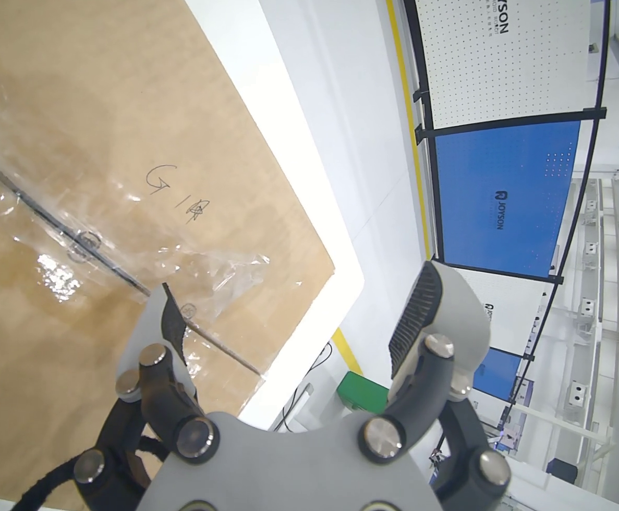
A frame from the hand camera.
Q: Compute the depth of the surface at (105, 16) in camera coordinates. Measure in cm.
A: 10.1 cm
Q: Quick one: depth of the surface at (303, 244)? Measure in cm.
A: 21.5 cm
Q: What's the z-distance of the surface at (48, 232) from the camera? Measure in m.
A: 0.102 m
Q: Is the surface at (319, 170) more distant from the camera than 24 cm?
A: Yes
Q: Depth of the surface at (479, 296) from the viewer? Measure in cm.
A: 297.5 cm
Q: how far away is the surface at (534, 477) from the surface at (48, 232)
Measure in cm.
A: 596.9 cm
